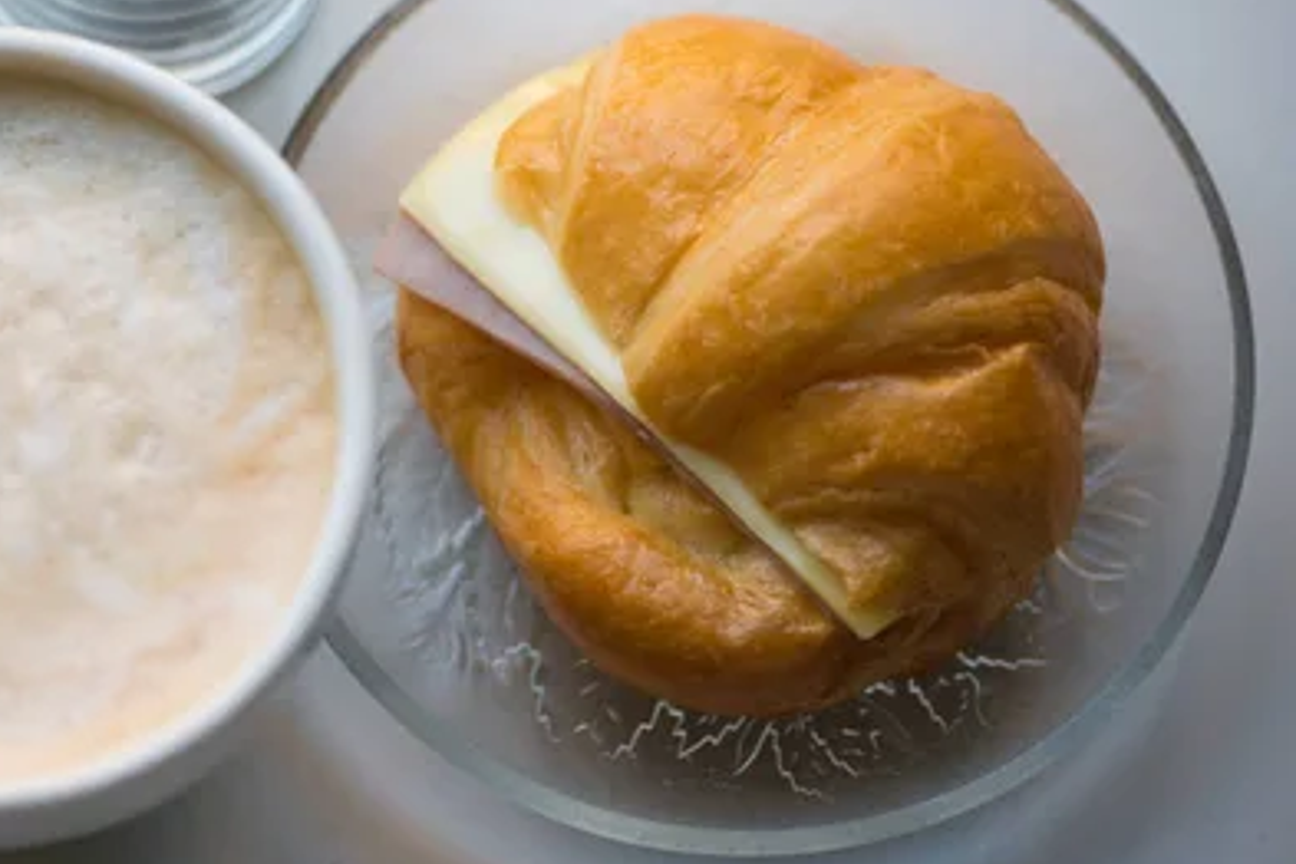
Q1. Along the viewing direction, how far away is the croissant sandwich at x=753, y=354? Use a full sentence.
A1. The croissant sandwich at x=753, y=354 lies at roughly 54.2 cm from the camera.

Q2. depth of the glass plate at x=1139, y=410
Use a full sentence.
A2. Looking through the camera, the glass plate at x=1139, y=410 is about 58.8 cm away.

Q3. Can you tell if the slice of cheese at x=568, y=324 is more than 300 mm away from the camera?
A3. Yes

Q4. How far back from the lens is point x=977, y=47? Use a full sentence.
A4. Point x=977, y=47 is at a depth of 60.2 cm.

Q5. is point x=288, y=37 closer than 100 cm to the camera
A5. Yes

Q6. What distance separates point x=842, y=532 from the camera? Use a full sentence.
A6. The depth of point x=842, y=532 is 54.8 cm.

